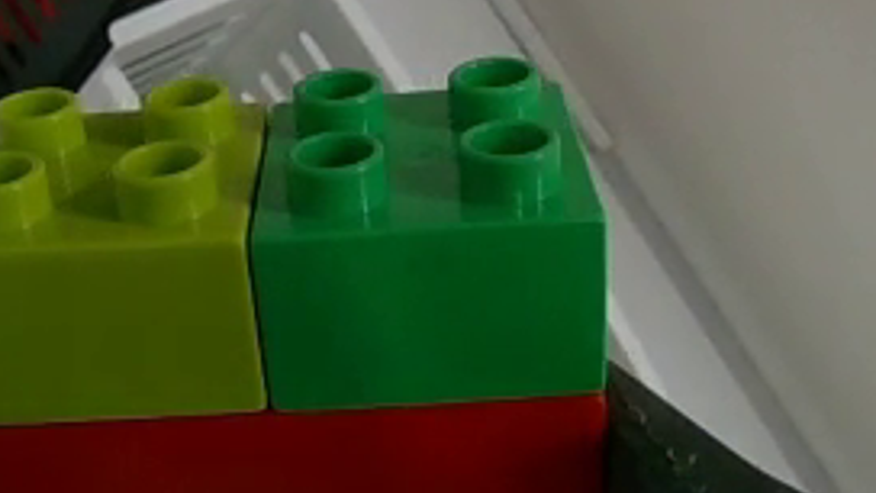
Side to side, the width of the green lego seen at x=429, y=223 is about 3.1 cm.
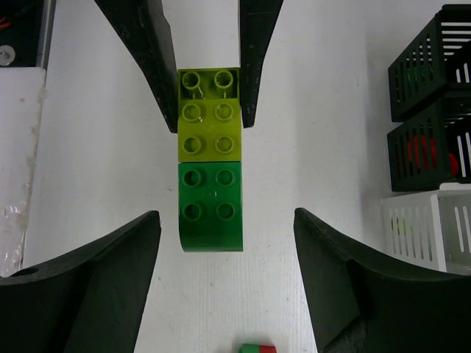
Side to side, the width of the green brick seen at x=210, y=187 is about 3.0 cm.
